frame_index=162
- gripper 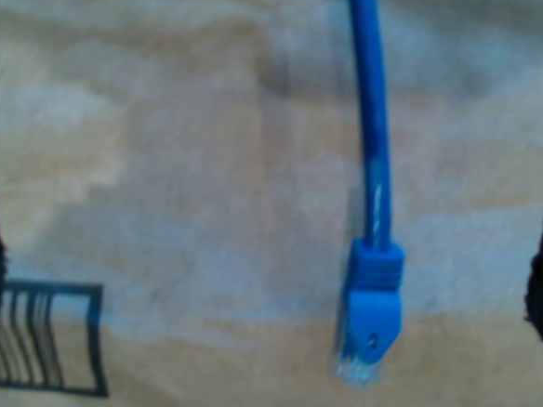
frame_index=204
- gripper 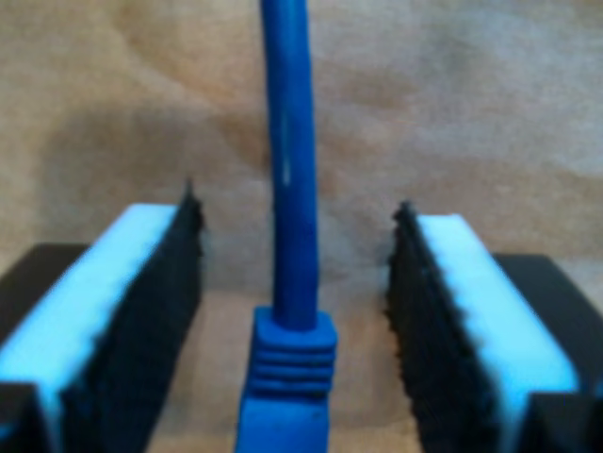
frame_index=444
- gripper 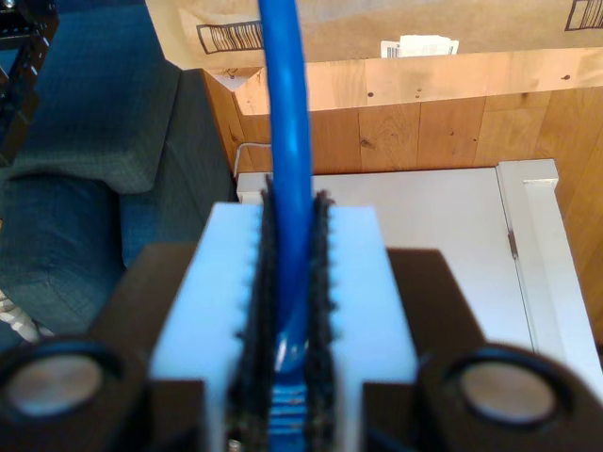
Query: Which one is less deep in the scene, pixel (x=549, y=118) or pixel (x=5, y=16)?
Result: Pixel (x=5, y=16)
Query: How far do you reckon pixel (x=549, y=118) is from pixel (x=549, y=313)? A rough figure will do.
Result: 64 cm
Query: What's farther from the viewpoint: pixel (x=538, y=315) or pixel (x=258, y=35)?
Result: Pixel (x=538, y=315)
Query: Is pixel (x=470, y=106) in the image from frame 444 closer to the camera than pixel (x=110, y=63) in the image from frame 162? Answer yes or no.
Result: No
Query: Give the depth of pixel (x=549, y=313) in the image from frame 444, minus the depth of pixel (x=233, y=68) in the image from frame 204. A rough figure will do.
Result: 169 cm
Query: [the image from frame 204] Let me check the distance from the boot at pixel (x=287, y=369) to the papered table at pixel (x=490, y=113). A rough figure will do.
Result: 6 cm
